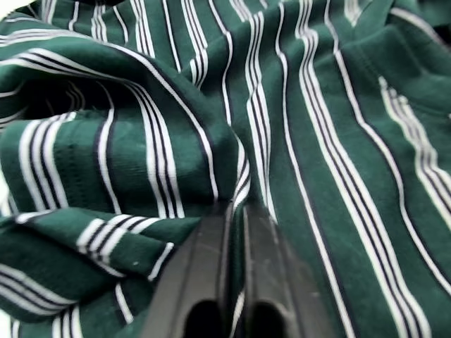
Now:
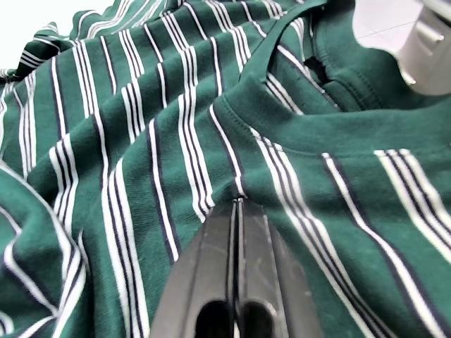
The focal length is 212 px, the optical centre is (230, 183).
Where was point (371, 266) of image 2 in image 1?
out of view
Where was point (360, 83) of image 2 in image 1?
out of view
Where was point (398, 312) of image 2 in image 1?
out of view
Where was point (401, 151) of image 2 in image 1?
out of view
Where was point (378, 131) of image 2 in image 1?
out of view
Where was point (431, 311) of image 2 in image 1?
out of view
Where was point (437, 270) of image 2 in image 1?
out of view
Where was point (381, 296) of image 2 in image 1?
out of view
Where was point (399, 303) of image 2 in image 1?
out of view
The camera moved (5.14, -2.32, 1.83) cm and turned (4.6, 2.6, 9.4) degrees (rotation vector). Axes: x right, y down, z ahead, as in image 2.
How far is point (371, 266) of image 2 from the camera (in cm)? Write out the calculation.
Match in image 1: out of view, so can't triangulate
Depth by eye ≈ 6.9 cm
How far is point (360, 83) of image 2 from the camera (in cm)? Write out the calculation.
Match in image 1: out of view, so can't triangulate
Depth by eye ≈ 9.6 cm
